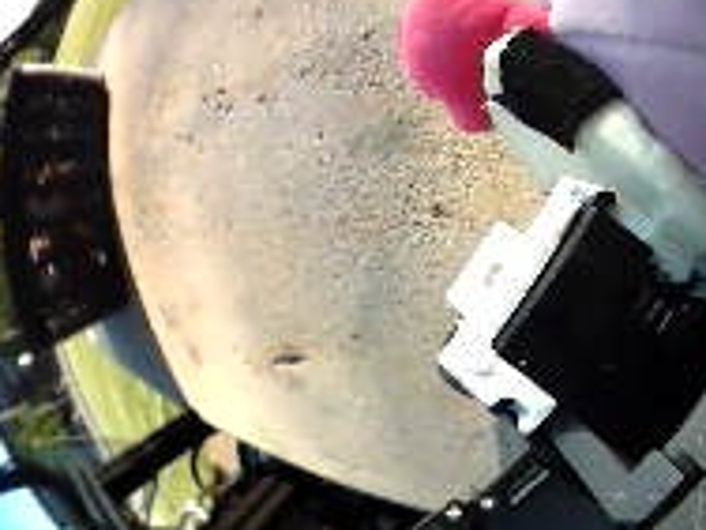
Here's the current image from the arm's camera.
distance from camera to the point at [140, 238]? 0.249 meters.
So how far away from us is the point at [178, 317] in this picture? 0.242 meters.
I'd like the distance from the camera to the point at [219, 261]. 0.189 meters.
depth of the point at [388, 471] relative to the point at [276, 69], how much more 0.025 meters.
Depth to the point at [276, 426], please. 0.210 meters.
How far away does the point at [317, 280] sit from the point where this was shot? 0.151 meters.
